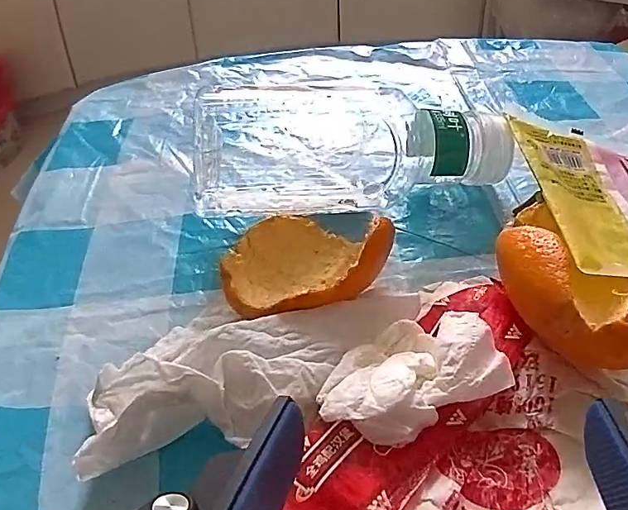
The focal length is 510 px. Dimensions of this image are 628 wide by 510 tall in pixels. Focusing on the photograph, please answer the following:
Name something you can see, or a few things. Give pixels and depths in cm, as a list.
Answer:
- red-printed wrapper (494, 505): 14.3 cm

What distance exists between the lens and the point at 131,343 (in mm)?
218

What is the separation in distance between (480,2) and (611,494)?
1.279m

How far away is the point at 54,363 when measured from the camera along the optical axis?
21.3cm

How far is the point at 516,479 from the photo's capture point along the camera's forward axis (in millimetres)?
151

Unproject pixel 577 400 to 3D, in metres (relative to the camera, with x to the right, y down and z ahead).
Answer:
(0.094, 0.054, 0.161)

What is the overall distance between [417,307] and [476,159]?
9.3cm

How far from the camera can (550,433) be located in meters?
0.158

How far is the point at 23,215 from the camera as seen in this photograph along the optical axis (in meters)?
0.287

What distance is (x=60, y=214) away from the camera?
11.17 inches

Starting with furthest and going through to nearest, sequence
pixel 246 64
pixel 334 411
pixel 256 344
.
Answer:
pixel 246 64
pixel 256 344
pixel 334 411

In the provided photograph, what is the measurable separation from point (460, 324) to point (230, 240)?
13.0cm

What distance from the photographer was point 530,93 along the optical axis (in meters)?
0.331

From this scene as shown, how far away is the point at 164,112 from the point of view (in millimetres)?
351

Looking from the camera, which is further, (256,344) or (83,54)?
(83,54)

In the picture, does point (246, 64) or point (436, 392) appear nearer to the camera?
point (436, 392)

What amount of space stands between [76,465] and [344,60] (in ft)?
1.089

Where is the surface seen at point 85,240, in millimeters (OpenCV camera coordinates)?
(-130, -9, 267)
